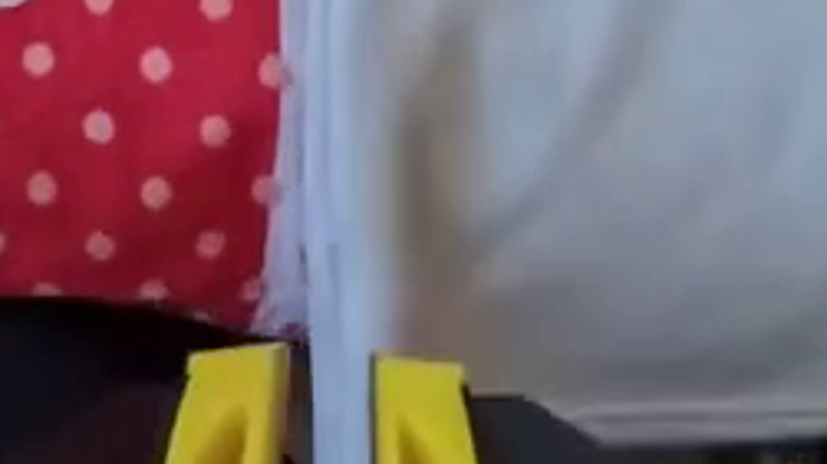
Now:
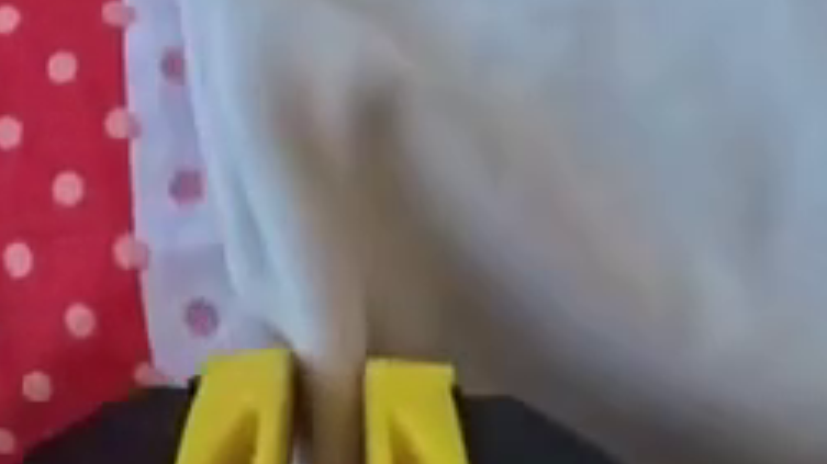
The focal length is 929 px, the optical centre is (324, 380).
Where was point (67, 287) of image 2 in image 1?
[206, 99]
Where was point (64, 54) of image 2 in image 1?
out of view
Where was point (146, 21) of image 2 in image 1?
out of view
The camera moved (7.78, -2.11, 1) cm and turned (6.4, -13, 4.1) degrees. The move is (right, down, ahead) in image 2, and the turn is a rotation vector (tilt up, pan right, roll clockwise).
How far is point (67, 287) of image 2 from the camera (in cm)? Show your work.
Match in image 1: (206, 99)
Lens distortion: too large to triangulate
Depth ≈ 21.3 cm
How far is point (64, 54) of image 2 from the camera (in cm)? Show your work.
Match in image 1: out of view, so can't triangulate
Depth ≈ 21.3 cm
